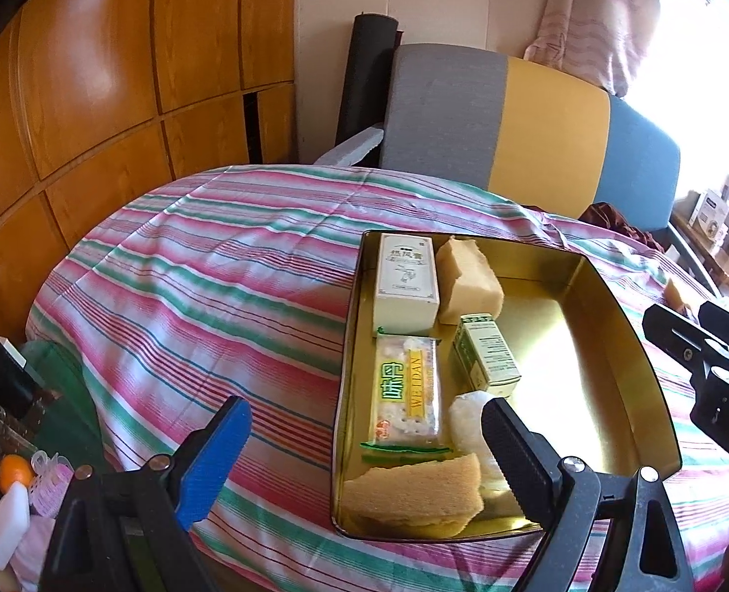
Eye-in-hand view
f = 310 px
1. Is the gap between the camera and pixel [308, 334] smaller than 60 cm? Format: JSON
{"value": true}
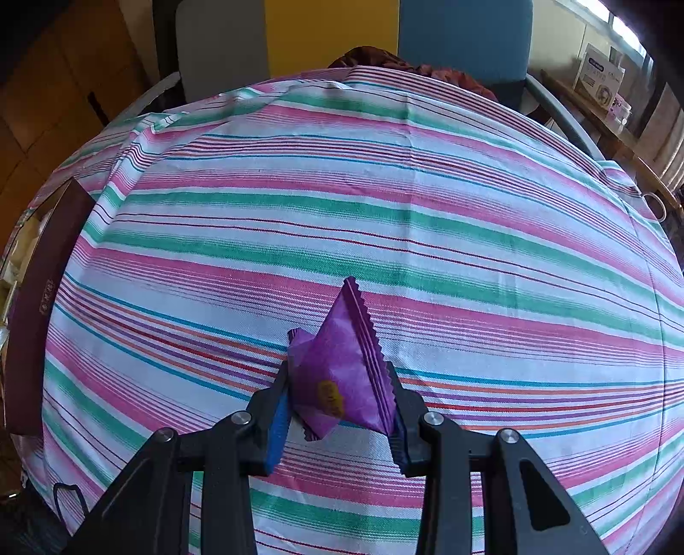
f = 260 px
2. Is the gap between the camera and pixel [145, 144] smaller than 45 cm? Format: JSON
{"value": true}
